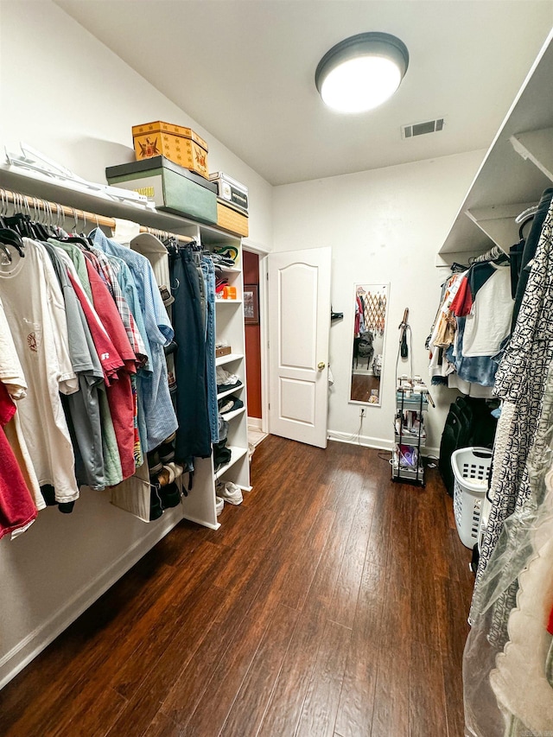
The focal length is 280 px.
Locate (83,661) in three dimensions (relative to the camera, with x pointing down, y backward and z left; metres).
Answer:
(1.26, -1.23, 0.83)

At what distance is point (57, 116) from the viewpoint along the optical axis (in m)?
1.26

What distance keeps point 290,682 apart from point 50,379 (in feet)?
4.83

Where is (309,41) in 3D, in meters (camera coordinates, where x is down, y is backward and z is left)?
(-1.58, -1.37, -0.16)

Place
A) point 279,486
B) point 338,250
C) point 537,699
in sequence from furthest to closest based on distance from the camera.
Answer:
1. point 338,250
2. point 279,486
3. point 537,699

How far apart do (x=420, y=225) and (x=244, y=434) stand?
2.44 metres

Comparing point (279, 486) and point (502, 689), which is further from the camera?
point (279, 486)

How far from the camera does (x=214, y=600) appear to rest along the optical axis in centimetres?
149

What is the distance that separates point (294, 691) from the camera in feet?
3.69

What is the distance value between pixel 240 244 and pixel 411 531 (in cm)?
230

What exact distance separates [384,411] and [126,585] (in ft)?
8.44

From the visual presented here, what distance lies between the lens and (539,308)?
776 millimetres

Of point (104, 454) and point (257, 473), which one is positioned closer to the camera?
point (104, 454)

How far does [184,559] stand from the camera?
1.74m

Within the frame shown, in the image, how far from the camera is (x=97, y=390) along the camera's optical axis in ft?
3.28

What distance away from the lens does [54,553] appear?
1.30m

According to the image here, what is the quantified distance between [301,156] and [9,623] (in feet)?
11.1

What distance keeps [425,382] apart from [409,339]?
1.48ft

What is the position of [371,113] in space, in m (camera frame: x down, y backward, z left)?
(-1.67, -1.86, -0.62)

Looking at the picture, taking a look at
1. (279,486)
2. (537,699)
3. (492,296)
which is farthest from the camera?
(279,486)

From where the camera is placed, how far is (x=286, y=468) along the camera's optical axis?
272 cm

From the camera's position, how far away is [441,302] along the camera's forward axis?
245 centimetres

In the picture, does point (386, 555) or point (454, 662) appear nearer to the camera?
point (454, 662)
